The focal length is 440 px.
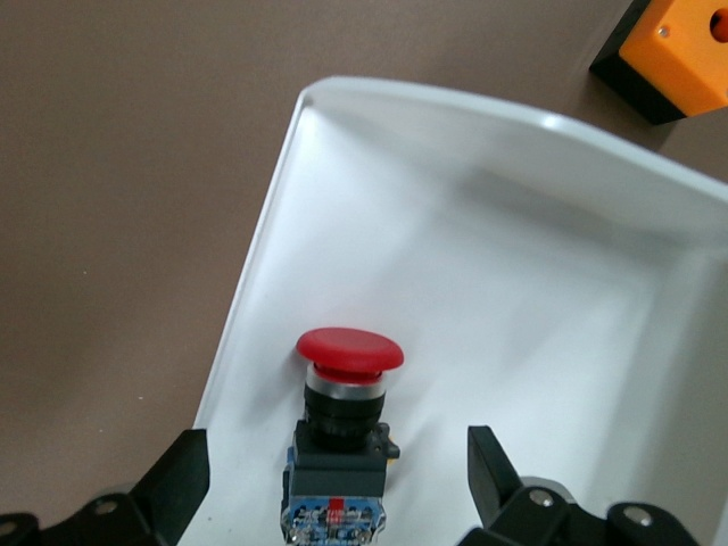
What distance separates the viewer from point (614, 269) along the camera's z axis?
0.640ft

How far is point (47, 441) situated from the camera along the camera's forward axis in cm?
30.4

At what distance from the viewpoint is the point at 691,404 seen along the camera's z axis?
7.32 inches

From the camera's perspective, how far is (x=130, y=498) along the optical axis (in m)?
0.107

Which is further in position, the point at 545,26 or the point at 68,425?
the point at 545,26

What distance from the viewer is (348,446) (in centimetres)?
14.9

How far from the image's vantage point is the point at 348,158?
0.549 ft

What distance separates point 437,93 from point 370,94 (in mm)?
23

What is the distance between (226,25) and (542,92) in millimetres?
235

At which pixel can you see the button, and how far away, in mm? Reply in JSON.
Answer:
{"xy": [340, 433], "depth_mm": 147}

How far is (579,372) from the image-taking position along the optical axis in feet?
0.652

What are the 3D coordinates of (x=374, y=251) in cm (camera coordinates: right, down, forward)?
(0.3, -0.9, 17.2)

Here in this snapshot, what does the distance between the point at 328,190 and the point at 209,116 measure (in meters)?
0.181

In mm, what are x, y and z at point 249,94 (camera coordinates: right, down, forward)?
(-81, -125, 303)

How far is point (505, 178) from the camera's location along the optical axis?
0.175m

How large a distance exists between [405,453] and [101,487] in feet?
0.837

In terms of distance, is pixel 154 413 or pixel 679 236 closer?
pixel 679 236

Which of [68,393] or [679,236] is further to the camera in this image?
[68,393]
